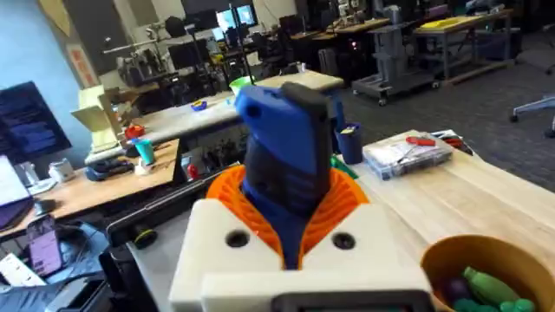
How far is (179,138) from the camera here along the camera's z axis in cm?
212.0

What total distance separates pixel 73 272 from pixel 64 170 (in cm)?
118.5

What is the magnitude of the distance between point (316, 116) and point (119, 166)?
1.724 metres

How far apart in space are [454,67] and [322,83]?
267.6 cm

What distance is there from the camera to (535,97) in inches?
116.84

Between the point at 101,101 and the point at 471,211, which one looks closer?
the point at 471,211

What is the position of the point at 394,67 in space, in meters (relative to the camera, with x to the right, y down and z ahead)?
(1.401, -1.050, 3.939)

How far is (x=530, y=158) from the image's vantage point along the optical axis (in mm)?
2120

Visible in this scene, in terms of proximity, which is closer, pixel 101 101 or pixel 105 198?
pixel 105 198

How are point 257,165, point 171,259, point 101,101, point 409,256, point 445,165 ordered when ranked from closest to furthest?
1. point 257,165
2. point 171,259
3. point 409,256
4. point 445,165
5. point 101,101

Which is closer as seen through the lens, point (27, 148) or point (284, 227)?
point (284, 227)

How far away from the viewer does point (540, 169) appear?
1.992 m

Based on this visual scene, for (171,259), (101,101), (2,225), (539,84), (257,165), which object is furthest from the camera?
(539,84)

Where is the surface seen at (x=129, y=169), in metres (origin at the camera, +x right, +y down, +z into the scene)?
(-0.780, 0.092, 1.632)

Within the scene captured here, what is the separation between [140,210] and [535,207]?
69.2 centimetres

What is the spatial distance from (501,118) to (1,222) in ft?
11.227

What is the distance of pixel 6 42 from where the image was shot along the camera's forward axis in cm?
223.1

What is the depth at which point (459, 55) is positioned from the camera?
4.128m

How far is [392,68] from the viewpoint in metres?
3.932

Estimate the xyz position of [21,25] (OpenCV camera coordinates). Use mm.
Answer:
(-1872, -909, 2280)

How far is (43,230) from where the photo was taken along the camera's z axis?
790 mm

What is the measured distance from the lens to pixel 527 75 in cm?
351.6

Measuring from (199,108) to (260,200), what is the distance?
248.3cm
